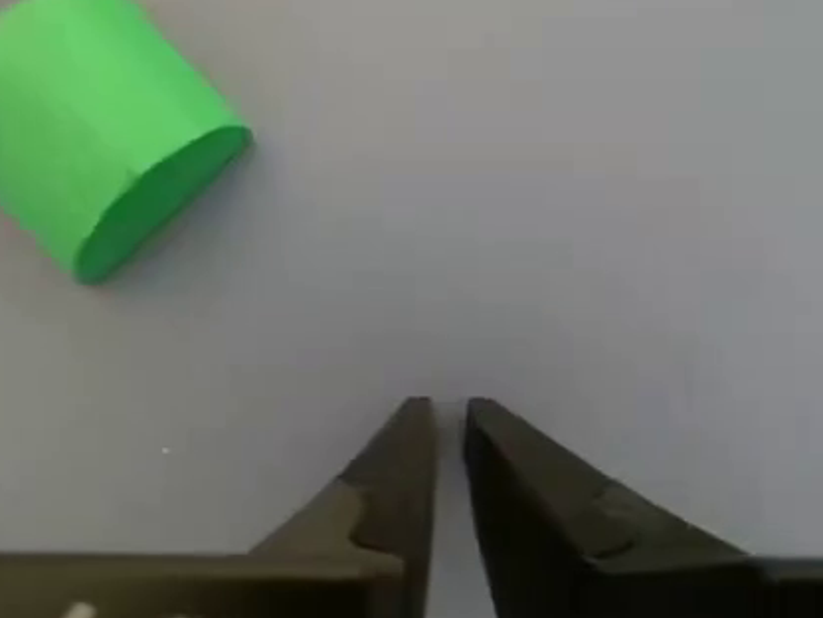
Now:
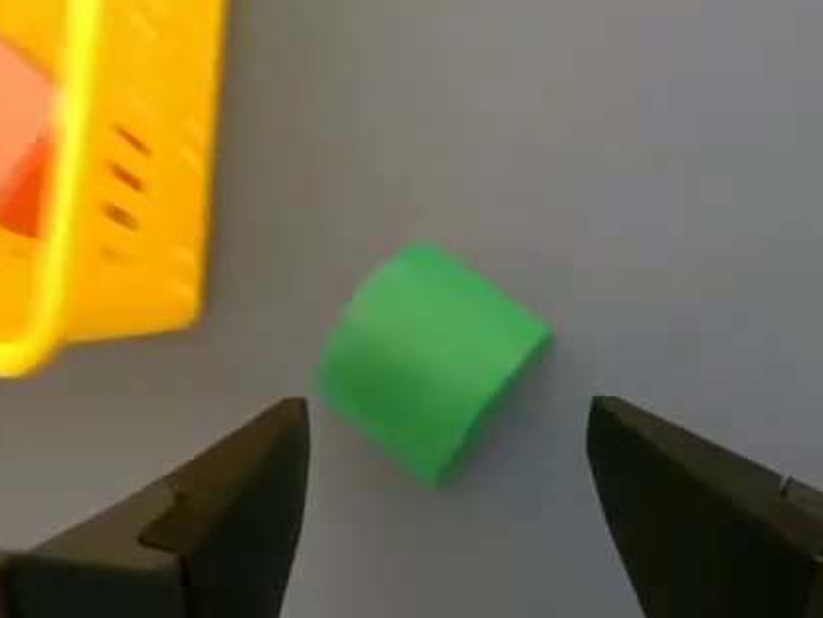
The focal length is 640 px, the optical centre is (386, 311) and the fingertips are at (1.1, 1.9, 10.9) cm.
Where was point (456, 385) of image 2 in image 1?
[102, 149]
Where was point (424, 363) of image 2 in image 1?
[64, 116]
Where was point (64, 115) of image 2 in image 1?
out of view
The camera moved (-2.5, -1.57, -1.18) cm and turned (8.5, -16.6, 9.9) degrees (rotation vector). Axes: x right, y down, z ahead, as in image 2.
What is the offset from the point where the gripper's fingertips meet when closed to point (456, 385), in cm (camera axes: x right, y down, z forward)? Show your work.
Match in image 1: (102, 149)
Lens distortion: small
With the camera's turn undone = (102, 149) rotated by (-8.5, 16.6, -9.9) degrees = (294, 287)
Disparity in x = 294 − 456 = -162 px
Pixels from centre = 294 − 386 = -92 px
Depth = (focal length × move right − pixels from centre × move ahead) / disparity = (640 × (-2.5) − (-92) × (-1.18)) / (-162) = (-1600 − 108.56) / (-162) = -1708.56 / (-162) = 10.5 cm
Right of the camera = (x − centre x) × depth / focal length = (456 − 386) × 10.5 / 640 = 1.1 cm
Down from the camera = (y − centre y) × depth / focal length = (385 − 311) × 10.5 / 640 = 1.2 cm
Offset = (right, down, depth) − fingertips = (1.1, 1.2, 10.5) − (1.1, 1.9, 10.9) = (0.0, -0.7, -0.4) cm
Would closing now pinch that exact spot? yes
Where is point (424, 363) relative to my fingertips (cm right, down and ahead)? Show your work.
Match in image 1: (64, 116)
Lens distortion: small
With the camera's turn undone = (64, 116) rotated by (-8.5, 16.6, -9.9) degrees = (260, 265)
Disparity in x = 260 − 424 = -164 px
Pixels from centre = 260 − 386 = -126 px
Depth = (focal length × move right − pixels from centre × move ahead) / disparity = (640 × (-2.5) − (-126) × (-1.18)) / (-164) = (-1600 − 148.68) / (-164) = -1748.68 / (-164) = 10.7 cm
Right of the camera = (x − centre x) × depth / focal length = (424 − 386) × 10.7 / 640 = 0.6 cm
Down from the camera = (y − centre y) × depth / focal length = (363 − 311) × 10.7 / 640 = 0.9 cm
Offset = (right, down, depth) − fingertips = (0.6, 0.9, 10.7) − (1.1, 1.9, 10.9) = (-0.5, -1.0, -0.2) cm
Would closing now pinch that exact spot? yes
